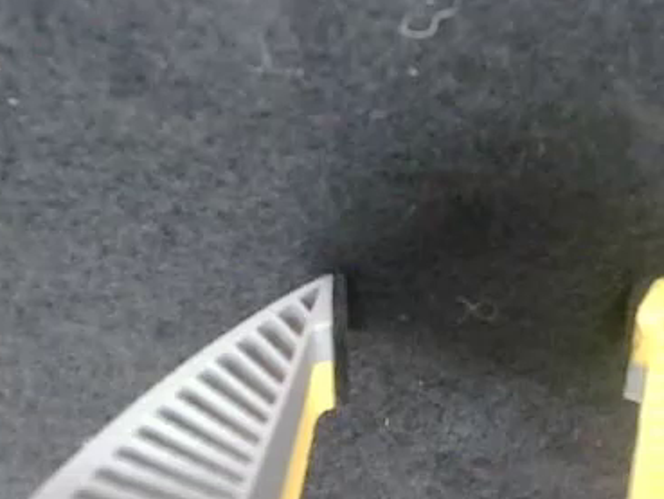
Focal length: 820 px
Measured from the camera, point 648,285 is 105 millimetres away.
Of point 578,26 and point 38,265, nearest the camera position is point 578,26.
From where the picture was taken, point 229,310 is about 118 millimetres away.
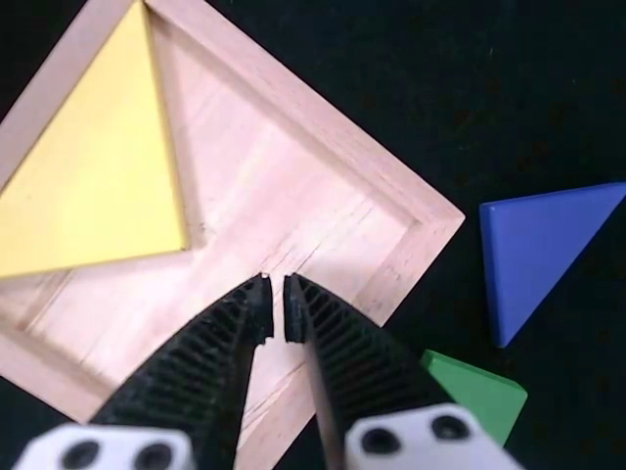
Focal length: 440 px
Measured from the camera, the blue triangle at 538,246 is 141 millimetres away.
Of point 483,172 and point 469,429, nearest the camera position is point 469,429.
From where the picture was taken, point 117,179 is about 126 millimetres away.
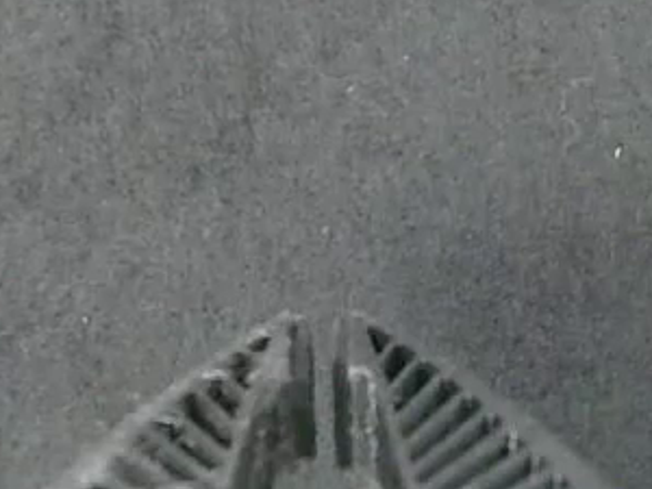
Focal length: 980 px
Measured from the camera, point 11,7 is 175 millimetres away.
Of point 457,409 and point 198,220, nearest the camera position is point 457,409.
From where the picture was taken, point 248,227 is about 168 millimetres away.
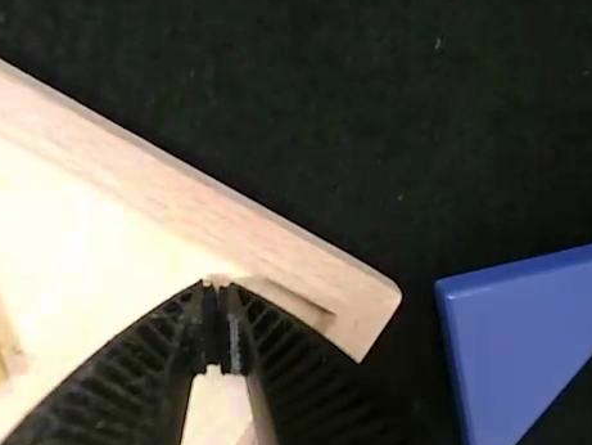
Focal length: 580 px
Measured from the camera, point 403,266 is 123 millimetres away.
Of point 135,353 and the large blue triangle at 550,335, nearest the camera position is point 135,353.
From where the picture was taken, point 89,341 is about 122 millimetres away.
